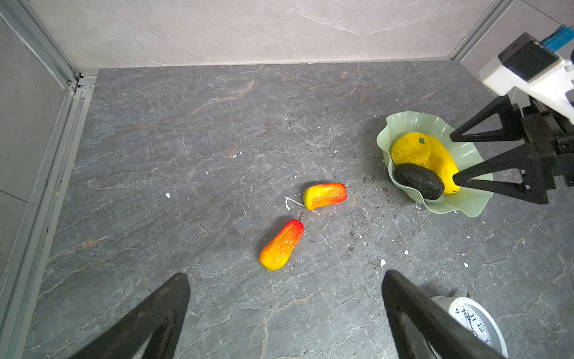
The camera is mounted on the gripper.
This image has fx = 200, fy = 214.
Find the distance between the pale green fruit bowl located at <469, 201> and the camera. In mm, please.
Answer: 383
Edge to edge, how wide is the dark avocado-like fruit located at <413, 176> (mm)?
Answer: 42
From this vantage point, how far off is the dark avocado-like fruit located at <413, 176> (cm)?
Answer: 38
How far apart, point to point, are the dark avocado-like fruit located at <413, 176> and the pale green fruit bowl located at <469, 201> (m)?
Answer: 0.11
